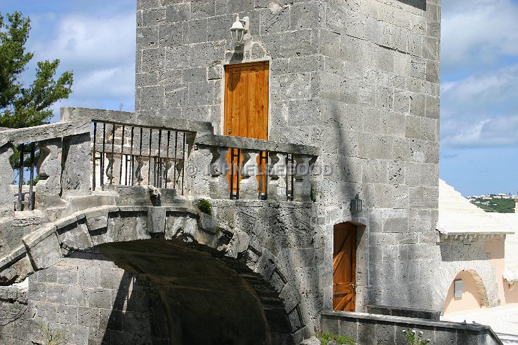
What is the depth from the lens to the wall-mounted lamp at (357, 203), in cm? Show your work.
Edge pixels: (356, 193), (356, 214)
True size across the line of sight ≈ 29.3 cm
Size in the image = 214 − 193 = 21 px
Focal length ≈ 790 px
Depth = focal length × true size ÷ size in the image = 790 × 29.3 ÷ 21 = 1102.2 cm
